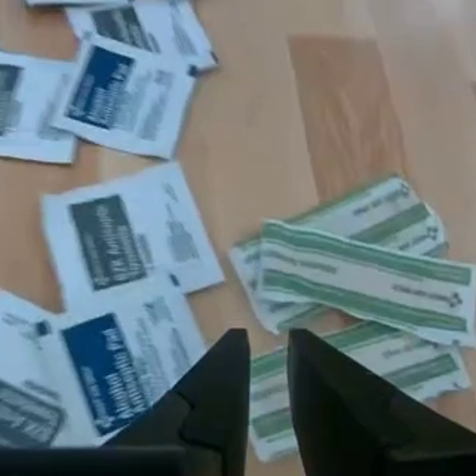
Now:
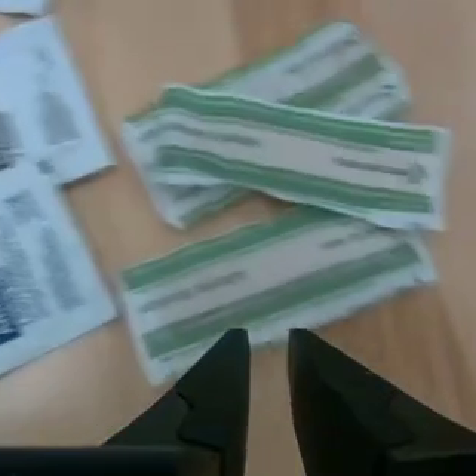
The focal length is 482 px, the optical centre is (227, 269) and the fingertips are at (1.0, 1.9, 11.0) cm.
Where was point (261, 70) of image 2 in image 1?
[335, 211]
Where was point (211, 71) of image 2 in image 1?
[296, 210]
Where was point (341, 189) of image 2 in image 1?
[398, 309]
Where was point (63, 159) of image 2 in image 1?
[186, 274]
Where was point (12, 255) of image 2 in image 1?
[148, 349]
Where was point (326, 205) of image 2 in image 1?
[387, 322]
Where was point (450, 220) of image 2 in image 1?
out of view
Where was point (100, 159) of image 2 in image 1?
[214, 275]
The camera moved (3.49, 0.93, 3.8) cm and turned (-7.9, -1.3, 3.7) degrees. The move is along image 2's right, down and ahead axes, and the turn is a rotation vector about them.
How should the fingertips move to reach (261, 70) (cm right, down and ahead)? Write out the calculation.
Match in image 1: (335, 211)
Lens distortion: small
With the camera's turn undone = (335, 211) rotated by (7.9, 1.3, -3.7) degrees = (343, 134)
Disparity in x = 343 - 261 = 82 px
Pixels from centre = 343 - 227 = 116 px
Depth = (focal length · move right - pixels from centre · move ahead) / disparity = (482 · 3.49 - 116 · 3.8) / 82 = (1682.18 - 440.8) / 82 = 1241.38 / 82 = 15.1 cm
Right of the camera = (x - centre x) · depth / focal length = (261 - 227) · 15.1 / 482 = 1.1 cm
Down from the camera = (y - centre y) · depth / focal length = (70 - 269) · 15.1 / 482 = -6.2 cm
Offset = (right, down, depth) - fingertips = (1.1, -6.2, 15.1) - (1.0, 1.9, 11.0) = (0.1, -8.1, 4.1) cm
Between the fingers? no
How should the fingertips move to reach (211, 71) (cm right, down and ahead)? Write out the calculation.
Match in image 1: (296, 210)
Lens distortion: small
With the camera's turn undone = (296, 210) rotated by (7.9, 1.3, -3.7) degrees = (303, 136)
Disparity in x = 303 - 211 = 92 px
Pixels from centre = 303 - 227 = 76 px
Depth = (focal length · move right - pixels from centre · move ahead) / disparity = (482 · 3.49 - 76 · 3.8) / 92 = (1682.18 - 288.8) / 92 = 1393.38 / 92 = 15.1 cm
Right of the camera = (x - centre x) · depth / focal length = (211 - 227) · 15.1 / 482 = -0.5 cm
Down from the camera = (y - centre y) · depth / focal length = (71 - 269) · 15.1 / 482 = -6.2 cm
Offset = (right, down, depth) - fingertips = (-0.5, -6.2, 15.1) - (1.0, 1.9, 11.0) = (-1.5, -8.1, 4.1) cm
Between the fingers? no
